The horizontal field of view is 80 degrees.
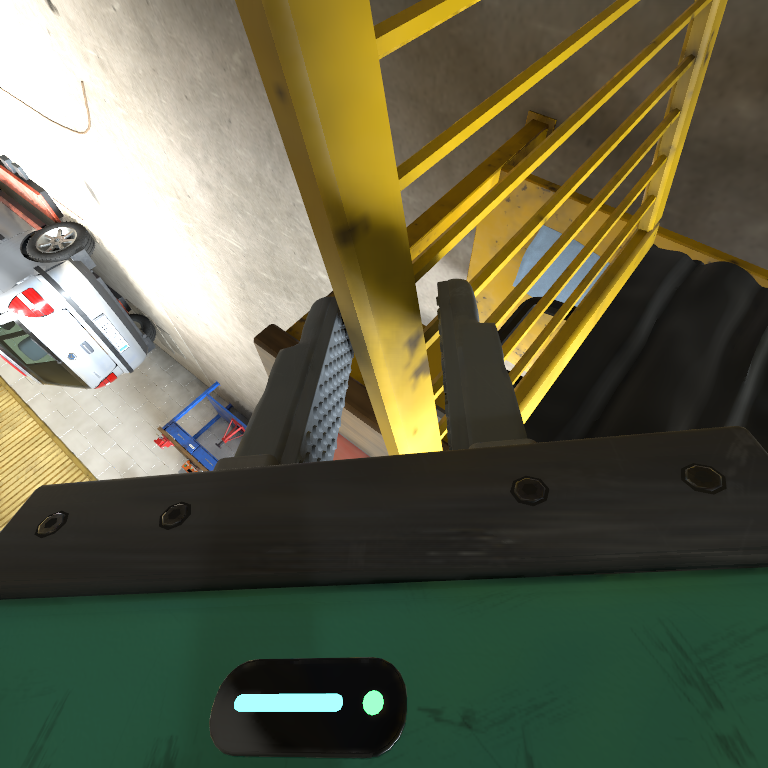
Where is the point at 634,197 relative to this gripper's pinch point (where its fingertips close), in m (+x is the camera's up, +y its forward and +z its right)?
(0.099, 0.145, 0.161)

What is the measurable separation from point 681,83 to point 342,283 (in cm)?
31.1

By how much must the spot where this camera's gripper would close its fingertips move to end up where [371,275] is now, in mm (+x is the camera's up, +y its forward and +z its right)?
(5, -33, -7)

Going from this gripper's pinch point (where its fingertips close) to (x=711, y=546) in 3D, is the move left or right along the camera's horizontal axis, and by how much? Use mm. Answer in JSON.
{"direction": "right", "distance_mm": 32}

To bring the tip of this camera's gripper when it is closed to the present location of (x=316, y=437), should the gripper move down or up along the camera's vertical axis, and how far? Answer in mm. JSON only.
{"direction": "down", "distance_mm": 35}

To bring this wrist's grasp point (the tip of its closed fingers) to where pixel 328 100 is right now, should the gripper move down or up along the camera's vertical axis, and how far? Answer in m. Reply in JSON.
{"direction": "up", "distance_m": 0.031}

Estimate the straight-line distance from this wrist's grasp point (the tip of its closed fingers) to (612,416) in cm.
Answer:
42.3

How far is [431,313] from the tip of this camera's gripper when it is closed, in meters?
1.694

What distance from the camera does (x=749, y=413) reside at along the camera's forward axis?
1.635 ft

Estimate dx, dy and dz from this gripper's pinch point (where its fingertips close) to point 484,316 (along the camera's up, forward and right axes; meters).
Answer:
(0.169, 1.138, 0.283)

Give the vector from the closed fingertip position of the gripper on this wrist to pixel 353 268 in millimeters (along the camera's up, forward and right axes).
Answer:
(6, -38, -11)

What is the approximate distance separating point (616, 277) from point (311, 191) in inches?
12.25

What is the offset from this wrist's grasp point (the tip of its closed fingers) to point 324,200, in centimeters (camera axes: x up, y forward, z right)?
(1.7, -5.2, -1.6)

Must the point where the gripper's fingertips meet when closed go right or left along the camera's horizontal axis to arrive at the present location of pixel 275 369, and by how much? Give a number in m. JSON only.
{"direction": "left", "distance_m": 0.031}

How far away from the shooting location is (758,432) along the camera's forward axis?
0.484 meters

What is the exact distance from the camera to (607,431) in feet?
1.572

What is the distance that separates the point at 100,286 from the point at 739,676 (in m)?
5.531

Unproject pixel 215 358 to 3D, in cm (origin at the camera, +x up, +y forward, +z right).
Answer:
(27.9, 495.1, -184.6)

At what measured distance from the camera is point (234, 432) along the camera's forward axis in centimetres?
555.2

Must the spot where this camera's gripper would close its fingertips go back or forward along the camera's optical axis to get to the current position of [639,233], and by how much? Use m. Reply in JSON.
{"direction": "forward", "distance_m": 0.217}
